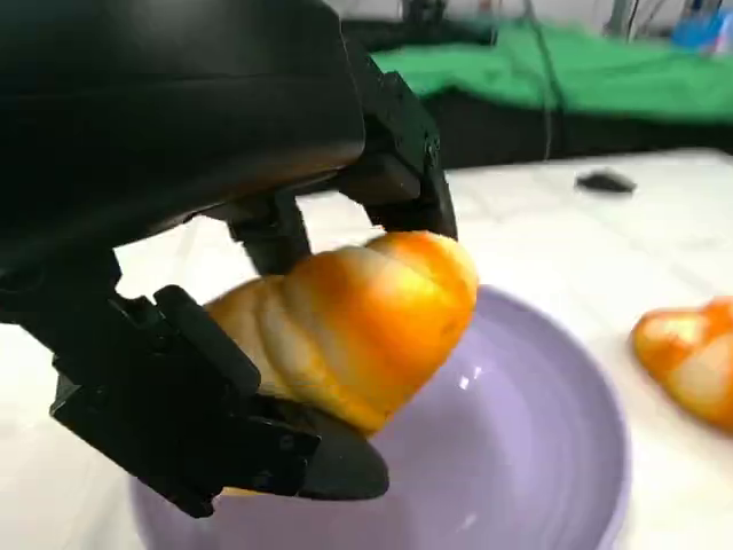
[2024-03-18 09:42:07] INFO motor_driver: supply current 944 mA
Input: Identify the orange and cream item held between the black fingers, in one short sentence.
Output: It looks like a piece of bread, possibly a toy croissant.
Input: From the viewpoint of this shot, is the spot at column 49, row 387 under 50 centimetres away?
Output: Yes
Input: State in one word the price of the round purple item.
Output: Unknown
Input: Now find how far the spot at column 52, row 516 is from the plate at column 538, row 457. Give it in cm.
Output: 19.9
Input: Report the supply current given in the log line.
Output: 944 mA
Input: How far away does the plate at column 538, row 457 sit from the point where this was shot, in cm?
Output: 18.9
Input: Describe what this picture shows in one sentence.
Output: A black robotic gripper holds a bread-like item over a purple plate on a white surface, with a similar item to the right and green fabric in the background.
